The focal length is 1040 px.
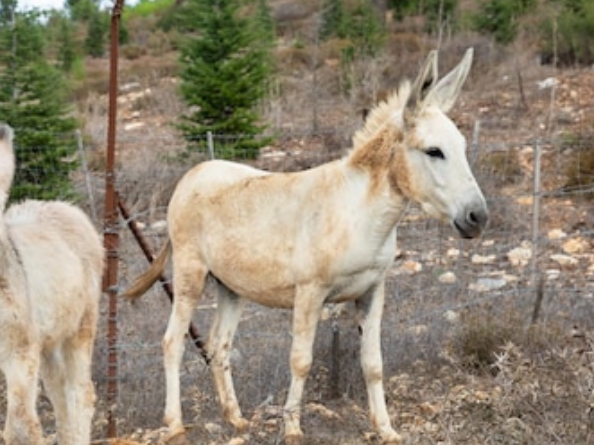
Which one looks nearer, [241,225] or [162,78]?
[241,225]

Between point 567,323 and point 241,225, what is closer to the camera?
point 241,225

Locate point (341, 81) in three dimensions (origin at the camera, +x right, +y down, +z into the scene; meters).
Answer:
(1.01, -3.22, 24.11)

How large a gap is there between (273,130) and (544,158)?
5.00m

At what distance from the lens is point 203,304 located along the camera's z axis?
11597mm

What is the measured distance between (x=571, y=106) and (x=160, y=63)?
1295cm

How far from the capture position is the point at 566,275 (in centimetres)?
1296

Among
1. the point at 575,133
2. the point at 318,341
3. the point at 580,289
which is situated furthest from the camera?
the point at 575,133

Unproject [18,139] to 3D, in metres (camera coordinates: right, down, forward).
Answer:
(-3.95, -1.19, 14.49)

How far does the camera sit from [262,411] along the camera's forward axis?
7.65m

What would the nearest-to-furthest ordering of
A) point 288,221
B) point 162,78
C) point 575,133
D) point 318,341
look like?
point 288,221 < point 318,341 < point 575,133 < point 162,78

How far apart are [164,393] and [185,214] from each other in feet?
5.40

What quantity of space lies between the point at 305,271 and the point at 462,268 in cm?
509

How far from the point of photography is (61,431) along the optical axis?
5.53 metres

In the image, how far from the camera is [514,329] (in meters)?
8.71

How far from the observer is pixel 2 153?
488cm

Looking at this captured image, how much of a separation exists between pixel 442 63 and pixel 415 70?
3.23ft

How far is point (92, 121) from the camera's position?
2294cm

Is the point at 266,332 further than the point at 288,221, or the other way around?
the point at 266,332

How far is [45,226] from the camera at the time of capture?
5.58 metres

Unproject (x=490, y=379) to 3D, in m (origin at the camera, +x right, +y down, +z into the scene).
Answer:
(1.50, 1.23, 8.21)

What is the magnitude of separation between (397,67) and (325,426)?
64.7 ft

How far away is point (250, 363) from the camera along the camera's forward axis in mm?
8906
